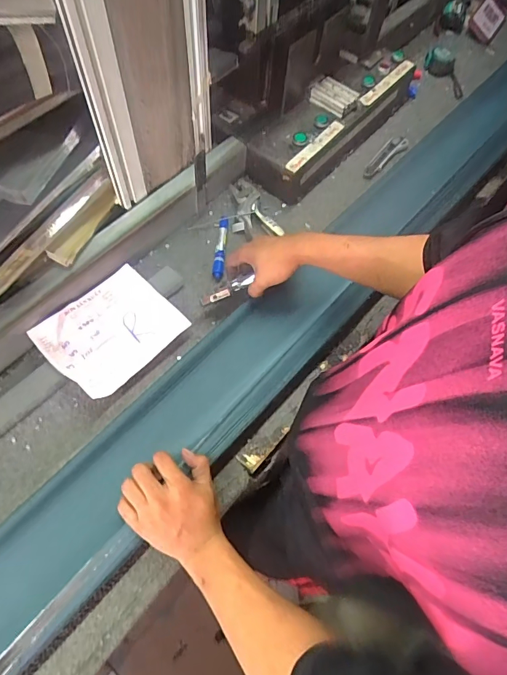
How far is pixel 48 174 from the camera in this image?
1.803ft

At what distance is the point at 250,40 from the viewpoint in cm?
68.6

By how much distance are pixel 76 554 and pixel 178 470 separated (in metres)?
0.171

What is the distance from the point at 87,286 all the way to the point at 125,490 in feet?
1.093

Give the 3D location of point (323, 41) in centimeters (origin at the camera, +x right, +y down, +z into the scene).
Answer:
(13.3, -56.4, 82.0)

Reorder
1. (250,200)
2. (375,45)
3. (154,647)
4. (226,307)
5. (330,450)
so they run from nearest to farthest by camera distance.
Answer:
(330,450)
(226,307)
(250,200)
(375,45)
(154,647)

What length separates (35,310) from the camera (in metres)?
0.659

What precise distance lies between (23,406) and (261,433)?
0.357 meters

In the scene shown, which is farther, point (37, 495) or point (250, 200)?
point (250, 200)

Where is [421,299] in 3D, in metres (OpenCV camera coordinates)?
(0.131, -0.030, 0.337)

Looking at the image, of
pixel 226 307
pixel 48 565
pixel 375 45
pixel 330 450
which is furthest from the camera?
pixel 375 45

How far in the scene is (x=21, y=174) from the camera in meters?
0.526

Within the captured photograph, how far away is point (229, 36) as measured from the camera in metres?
0.849

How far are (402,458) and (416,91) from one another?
1.031 metres

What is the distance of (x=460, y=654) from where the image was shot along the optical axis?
9.09 inches

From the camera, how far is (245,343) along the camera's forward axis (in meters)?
0.695

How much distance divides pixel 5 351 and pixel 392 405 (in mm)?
580

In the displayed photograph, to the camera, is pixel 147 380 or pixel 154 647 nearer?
pixel 147 380

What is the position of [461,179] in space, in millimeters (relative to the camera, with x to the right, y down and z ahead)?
(404, -307, 837)

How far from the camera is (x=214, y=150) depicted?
0.802 m

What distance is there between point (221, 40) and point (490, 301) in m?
0.831

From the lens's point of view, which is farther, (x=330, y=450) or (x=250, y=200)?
(x=250, y=200)

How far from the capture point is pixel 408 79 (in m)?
0.947
